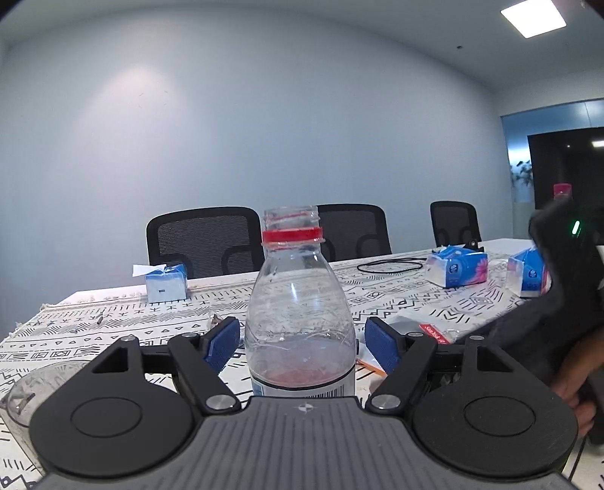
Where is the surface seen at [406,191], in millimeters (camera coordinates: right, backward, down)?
(810, -2050, -519)

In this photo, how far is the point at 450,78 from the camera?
2289mm

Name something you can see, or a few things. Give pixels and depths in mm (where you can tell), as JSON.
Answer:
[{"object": "clear plastic bottle", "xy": [300, 309]}, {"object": "blue box", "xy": [166, 287], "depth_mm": 588}, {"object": "clear cup", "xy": [26, 392]}, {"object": "black-and-white patterned cloth", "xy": [415, 302], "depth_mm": 490}]

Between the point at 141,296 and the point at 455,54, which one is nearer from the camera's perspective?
the point at 141,296

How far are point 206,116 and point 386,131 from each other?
1.330m

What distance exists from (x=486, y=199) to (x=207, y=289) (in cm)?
296.5

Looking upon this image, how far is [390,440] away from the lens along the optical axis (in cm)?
4.7

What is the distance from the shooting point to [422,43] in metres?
2.046

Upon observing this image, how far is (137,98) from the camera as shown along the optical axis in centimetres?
131.8

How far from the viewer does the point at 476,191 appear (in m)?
2.441

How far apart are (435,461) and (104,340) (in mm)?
475

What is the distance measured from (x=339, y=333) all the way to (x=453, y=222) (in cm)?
156.1

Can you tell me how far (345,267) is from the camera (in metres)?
0.897

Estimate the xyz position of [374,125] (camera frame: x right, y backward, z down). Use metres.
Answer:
(0.543, -1.915, -1.001)

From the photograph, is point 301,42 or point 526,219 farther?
point 526,219

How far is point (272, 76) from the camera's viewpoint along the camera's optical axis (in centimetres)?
162.6

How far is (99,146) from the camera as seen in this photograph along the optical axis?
125.7cm

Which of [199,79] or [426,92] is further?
[426,92]
